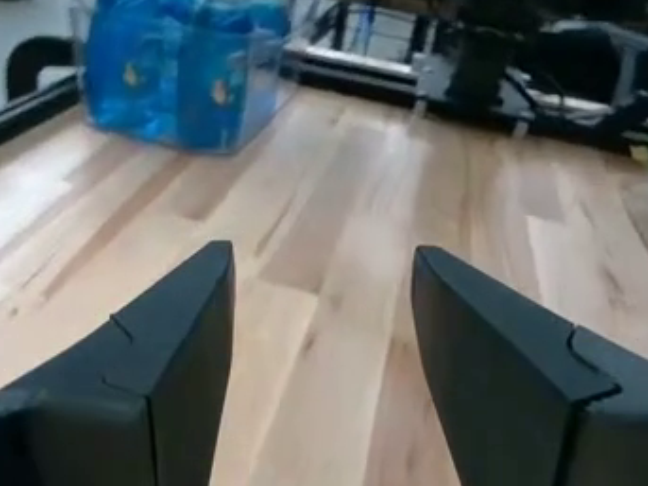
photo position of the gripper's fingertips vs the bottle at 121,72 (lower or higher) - Lower
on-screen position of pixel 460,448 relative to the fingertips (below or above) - Below
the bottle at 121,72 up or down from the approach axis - Down
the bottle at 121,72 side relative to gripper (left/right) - Left
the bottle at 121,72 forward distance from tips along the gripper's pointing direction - 40.9 centimetres
